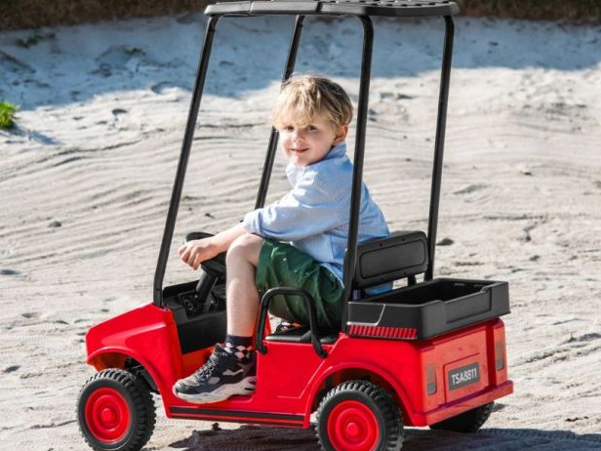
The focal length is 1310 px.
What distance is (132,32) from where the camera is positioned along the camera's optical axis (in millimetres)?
11629

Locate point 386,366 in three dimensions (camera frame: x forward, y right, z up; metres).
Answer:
(4.55, 0.30, -0.49)

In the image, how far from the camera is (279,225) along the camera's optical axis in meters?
4.72

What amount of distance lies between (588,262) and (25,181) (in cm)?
431

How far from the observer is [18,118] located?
1056 cm

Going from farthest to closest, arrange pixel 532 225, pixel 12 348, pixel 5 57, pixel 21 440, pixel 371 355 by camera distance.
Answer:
pixel 5 57
pixel 532 225
pixel 12 348
pixel 21 440
pixel 371 355

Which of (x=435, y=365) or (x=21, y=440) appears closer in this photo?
(x=435, y=365)

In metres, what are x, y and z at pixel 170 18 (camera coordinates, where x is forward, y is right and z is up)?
(11.77, -1.17, 1.87)

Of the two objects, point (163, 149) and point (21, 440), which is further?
point (163, 149)

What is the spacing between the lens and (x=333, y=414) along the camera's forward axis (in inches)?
183

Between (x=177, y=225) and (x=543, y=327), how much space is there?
133 inches

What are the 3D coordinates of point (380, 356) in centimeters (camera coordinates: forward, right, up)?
(455, 28, -46)

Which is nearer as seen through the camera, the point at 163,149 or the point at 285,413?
the point at 285,413

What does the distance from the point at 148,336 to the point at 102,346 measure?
0.73 ft

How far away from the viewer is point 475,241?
8.79 metres

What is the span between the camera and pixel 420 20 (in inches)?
474

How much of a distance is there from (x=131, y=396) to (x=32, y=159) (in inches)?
214

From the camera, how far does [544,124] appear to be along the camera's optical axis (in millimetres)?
10832

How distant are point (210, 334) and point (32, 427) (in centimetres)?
98

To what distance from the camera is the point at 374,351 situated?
456 cm

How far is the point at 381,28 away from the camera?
39.4ft

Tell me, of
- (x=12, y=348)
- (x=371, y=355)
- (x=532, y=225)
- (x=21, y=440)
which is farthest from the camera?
(x=532, y=225)

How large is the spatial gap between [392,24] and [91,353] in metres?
7.46
